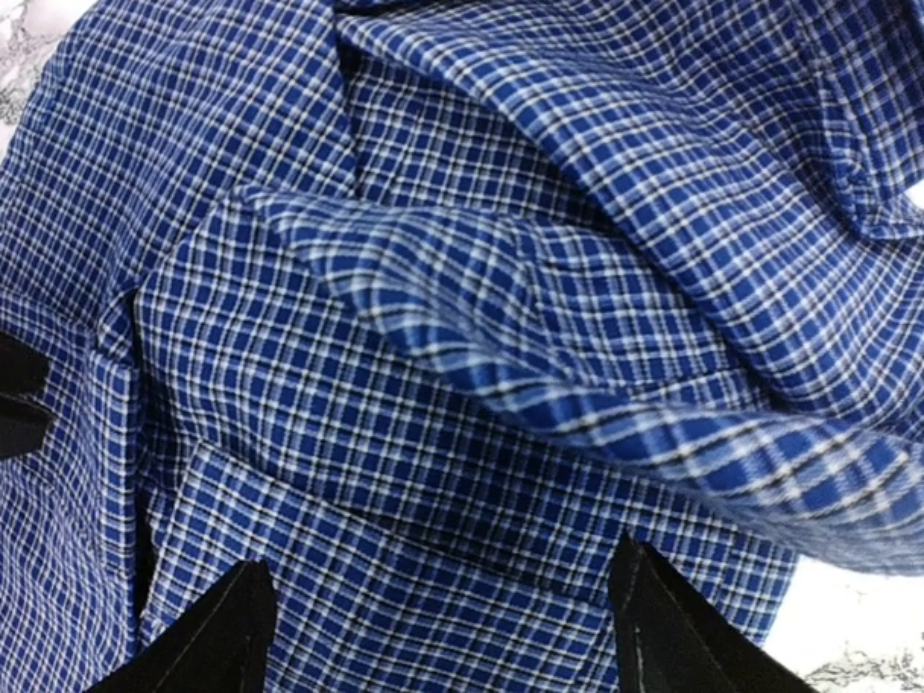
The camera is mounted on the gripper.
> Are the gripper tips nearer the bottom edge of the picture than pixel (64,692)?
no
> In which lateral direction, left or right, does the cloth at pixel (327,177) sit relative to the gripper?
left
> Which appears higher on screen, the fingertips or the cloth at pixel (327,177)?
the cloth at pixel (327,177)
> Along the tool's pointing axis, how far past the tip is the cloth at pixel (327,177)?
2.8 in
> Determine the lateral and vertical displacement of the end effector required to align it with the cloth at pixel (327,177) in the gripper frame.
left: 1.0 in, then up: 2.6 in
